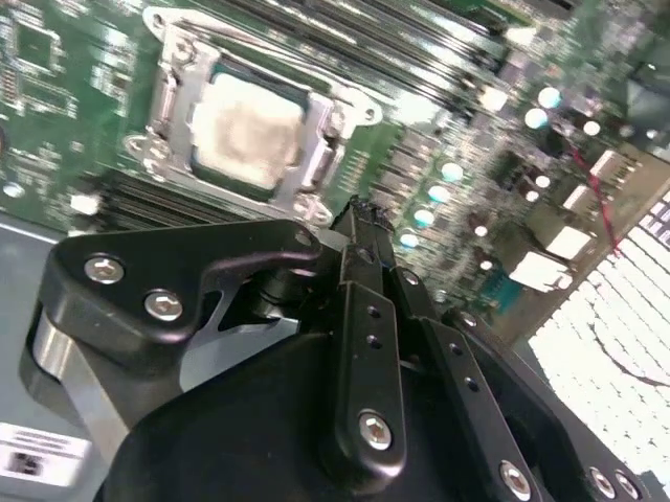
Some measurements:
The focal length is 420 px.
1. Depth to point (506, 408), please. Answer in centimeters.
9.8 centimeters
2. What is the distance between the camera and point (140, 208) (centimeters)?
20.5 centimeters
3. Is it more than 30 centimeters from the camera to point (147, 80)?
No
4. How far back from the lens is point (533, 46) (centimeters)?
16.9 centimeters
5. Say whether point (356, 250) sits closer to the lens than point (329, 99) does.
Yes
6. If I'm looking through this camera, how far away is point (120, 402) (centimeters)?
6.3 centimeters
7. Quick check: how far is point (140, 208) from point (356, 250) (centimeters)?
13.4 centimeters
